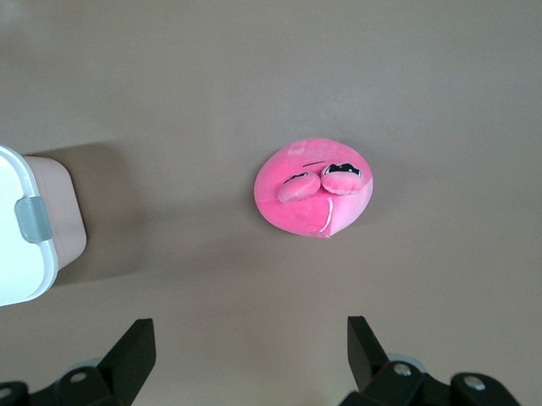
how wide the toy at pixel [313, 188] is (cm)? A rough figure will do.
18 centimeters
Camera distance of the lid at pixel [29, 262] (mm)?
479 millimeters
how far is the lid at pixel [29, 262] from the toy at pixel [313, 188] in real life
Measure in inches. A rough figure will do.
17 inches
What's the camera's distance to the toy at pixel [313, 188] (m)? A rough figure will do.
0.43 meters
